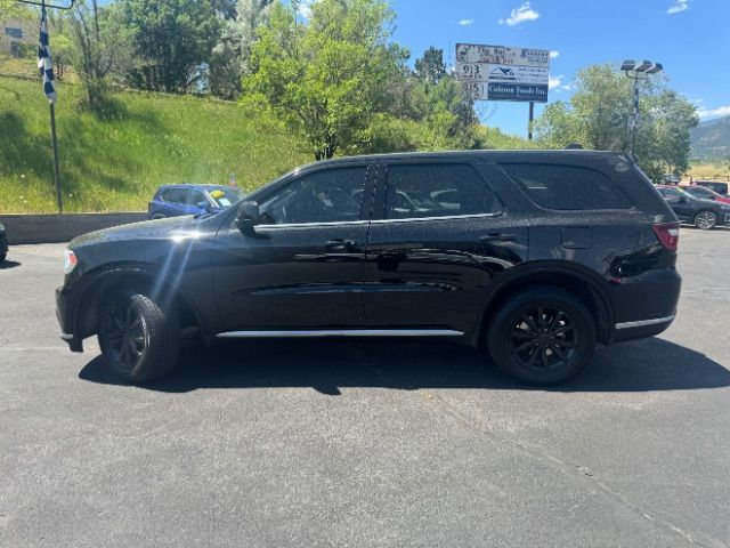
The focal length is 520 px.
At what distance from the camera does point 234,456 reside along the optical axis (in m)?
3.11

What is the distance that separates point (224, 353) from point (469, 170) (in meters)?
2.85

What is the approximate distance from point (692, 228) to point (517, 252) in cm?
1999

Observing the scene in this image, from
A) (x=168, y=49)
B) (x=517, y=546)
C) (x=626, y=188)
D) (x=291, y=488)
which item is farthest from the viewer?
(x=168, y=49)

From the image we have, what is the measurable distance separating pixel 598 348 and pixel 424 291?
2.26 meters

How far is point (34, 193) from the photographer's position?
18.1 metres

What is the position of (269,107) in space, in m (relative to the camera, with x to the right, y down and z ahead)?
(-3.72, -6.48, 20.38)

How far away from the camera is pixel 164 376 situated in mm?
4301

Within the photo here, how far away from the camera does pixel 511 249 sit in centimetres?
396

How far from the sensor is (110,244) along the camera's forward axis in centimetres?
420

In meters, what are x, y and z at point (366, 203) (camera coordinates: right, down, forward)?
(0.01, -0.55, 4.09)

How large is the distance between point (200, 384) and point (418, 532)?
2408mm

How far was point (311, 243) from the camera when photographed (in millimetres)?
4000

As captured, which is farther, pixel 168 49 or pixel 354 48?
pixel 168 49

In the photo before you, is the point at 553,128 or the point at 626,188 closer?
the point at 626,188

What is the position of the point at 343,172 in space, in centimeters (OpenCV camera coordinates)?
(-17, -81, 417)

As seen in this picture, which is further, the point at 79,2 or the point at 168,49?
the point at 168,49

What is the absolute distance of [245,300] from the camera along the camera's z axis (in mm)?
4090

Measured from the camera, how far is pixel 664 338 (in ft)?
17.9

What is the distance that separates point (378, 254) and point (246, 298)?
3.56ft

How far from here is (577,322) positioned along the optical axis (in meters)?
4.05

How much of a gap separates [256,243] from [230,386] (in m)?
1.16

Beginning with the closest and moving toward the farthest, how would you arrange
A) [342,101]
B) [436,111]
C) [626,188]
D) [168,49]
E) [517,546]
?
[517,546], [626,188], [342,101], [436,111], [168,49]
